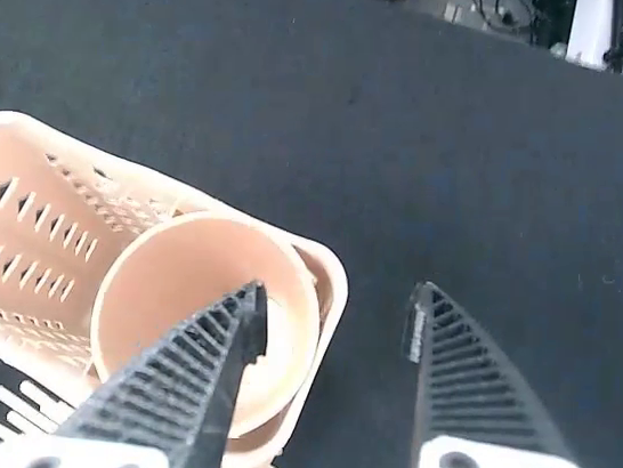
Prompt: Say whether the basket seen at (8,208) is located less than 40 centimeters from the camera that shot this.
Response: yes

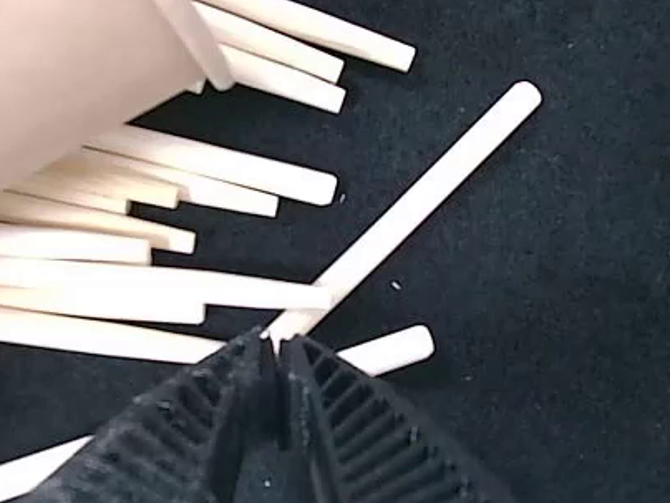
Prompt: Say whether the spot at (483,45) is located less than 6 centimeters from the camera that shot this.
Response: no

